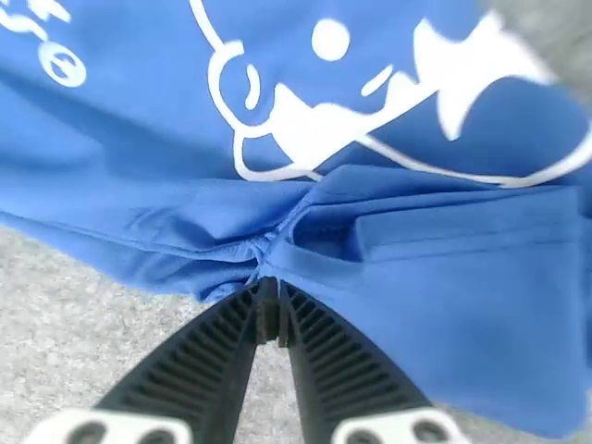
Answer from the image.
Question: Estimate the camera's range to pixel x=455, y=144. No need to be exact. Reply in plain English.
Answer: The depth of pixel x=455, y=144 is 5 inches.

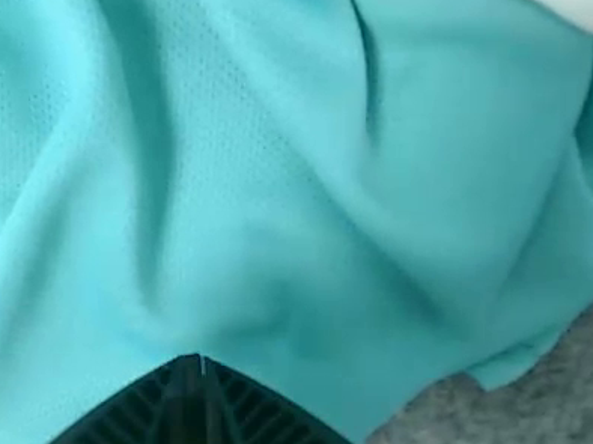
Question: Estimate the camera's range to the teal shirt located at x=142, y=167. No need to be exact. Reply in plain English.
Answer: The depth of the teal shirt located at x=142, y=167 is 4 inches.

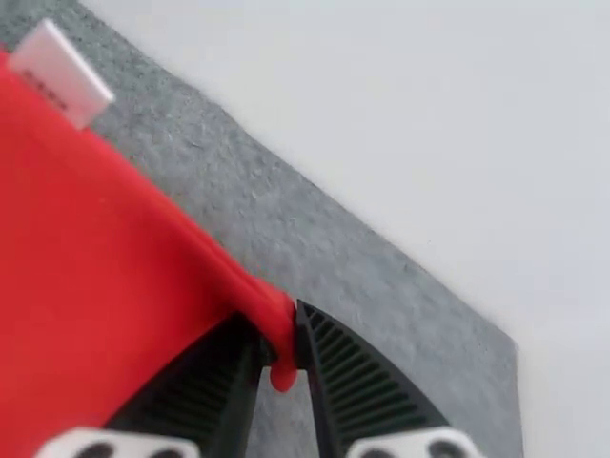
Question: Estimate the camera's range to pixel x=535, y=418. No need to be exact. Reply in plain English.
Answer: The depth of pixel x=535, y=418 is 16 inches.

